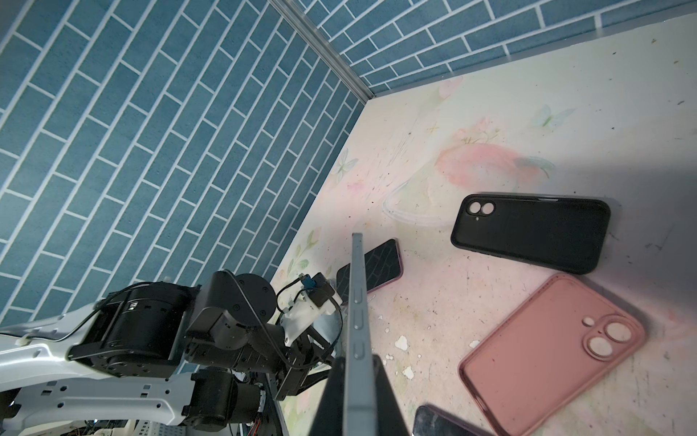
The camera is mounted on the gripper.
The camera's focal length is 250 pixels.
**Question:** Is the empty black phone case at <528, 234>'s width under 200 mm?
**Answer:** Yes.

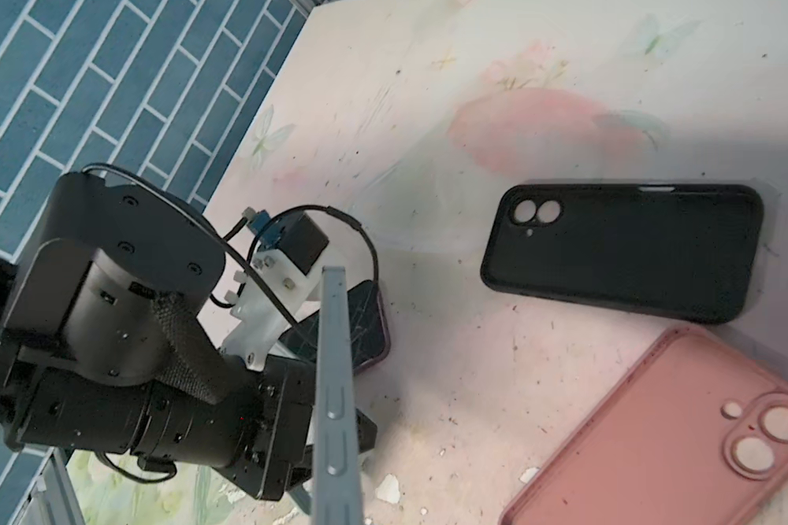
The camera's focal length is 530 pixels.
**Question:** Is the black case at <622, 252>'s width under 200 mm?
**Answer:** Yes.

